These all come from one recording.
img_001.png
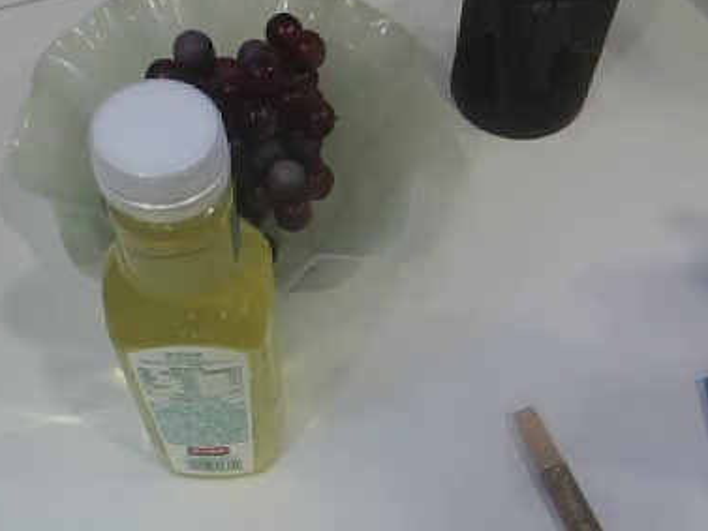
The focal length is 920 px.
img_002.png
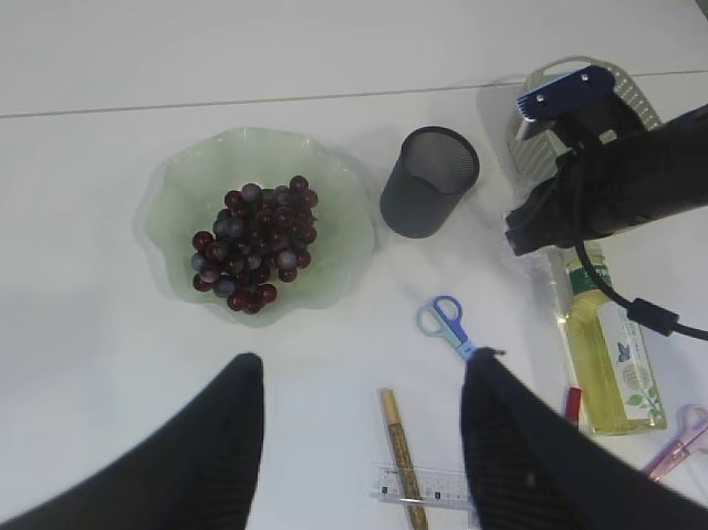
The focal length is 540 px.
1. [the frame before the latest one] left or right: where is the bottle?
left
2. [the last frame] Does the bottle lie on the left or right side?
right
